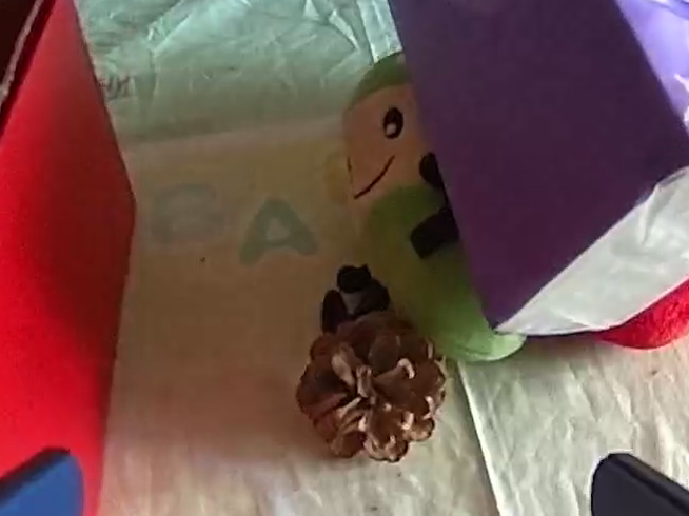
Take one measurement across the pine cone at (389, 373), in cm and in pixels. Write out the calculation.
True span: about 5.1 cm
Opposite edges: (313, 425), (431, 345)
Span in the image = sqrt((431 - 313)^2 + (425 - 345)^2) = 143 px
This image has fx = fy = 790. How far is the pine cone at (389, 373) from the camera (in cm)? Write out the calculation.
Distance from the camera = focal length * true span / span in the image = 790 * 5.1 / 143 = 28.2 cm
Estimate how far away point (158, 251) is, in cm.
35.9
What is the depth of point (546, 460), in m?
0.29
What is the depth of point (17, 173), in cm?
22.8
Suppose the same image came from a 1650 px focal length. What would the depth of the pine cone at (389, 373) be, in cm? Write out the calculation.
Distance from the camera = focal length * true span / span in the image = 1650 * 5.1 / 143 = 58.8 cm
